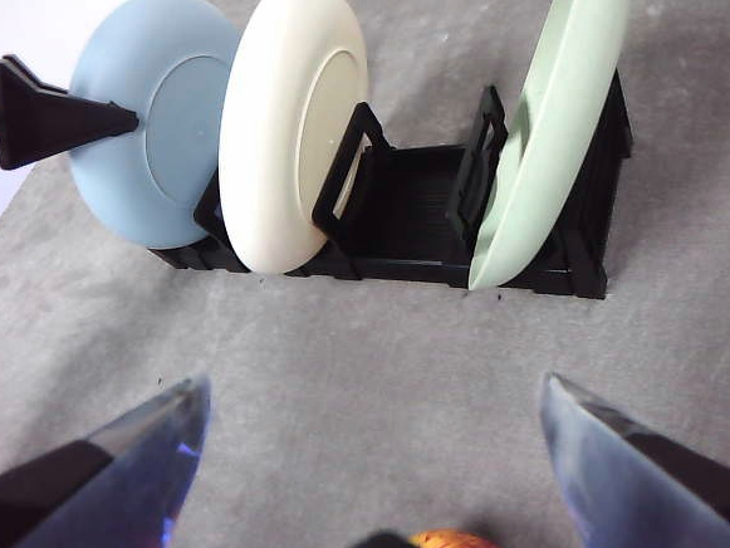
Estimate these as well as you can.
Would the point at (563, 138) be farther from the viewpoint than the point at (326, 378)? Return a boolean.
False
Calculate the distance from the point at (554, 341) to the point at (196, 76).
Around 12.5 in.
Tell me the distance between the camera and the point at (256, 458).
Around 15.8 in.
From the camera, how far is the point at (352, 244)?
Around 16.9 in.
